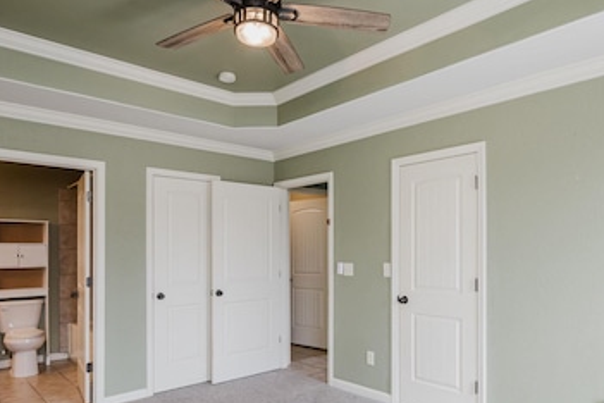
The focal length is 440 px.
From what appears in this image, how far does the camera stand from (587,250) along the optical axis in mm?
2554

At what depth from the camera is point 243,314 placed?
4.64 meters

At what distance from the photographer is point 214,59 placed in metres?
3.52

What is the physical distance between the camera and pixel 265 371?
15.5 ft

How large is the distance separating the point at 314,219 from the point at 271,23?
4.23 meters

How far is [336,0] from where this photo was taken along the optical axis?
2.71 metres

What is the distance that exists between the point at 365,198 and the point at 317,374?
6.58 ft

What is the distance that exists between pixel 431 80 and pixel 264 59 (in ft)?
4.13

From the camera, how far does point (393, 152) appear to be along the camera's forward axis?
12.7 feet

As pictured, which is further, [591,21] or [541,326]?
[541,326]

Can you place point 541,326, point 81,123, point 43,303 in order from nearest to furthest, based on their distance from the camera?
1. point 541,326
2. point 81,123
3. point 43,303

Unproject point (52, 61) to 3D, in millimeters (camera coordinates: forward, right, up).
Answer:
(3453, -1729, 953)

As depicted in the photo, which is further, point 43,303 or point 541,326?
point 43,303

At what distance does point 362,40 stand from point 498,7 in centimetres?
90

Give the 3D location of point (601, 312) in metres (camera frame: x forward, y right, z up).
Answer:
(2.45, 1.82, -0.67)

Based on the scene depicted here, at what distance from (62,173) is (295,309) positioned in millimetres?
3412

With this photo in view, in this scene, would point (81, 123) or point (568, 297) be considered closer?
point (568, 297)

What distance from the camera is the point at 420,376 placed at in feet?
11.2

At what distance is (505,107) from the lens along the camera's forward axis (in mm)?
3082

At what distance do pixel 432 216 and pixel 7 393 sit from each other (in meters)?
4.31

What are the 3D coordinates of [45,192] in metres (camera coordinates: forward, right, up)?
(5.71, -3.05, 0.06)

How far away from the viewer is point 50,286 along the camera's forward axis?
564 cm

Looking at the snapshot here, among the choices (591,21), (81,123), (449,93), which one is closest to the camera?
(591,21)
